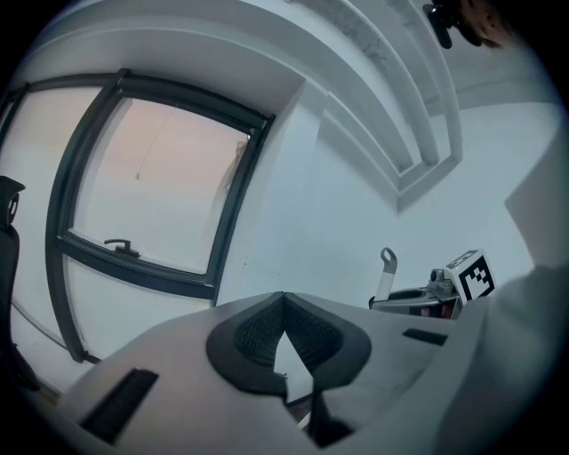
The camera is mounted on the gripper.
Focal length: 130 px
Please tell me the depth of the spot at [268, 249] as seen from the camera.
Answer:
approx. 32.9 cm
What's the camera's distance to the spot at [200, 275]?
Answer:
approx. 53.1 cm
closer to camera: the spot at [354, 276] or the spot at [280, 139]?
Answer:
the spot at [280, 139]
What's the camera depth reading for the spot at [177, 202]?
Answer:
approx. 49.0 cm
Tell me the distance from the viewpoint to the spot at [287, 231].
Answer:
approx. 35.3 cm
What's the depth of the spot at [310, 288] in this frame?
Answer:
approx. 46.4 cm
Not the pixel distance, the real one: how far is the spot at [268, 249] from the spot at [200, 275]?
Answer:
approx. 42.5 cm
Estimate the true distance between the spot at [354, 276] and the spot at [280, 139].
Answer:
approx. 67.0 cm
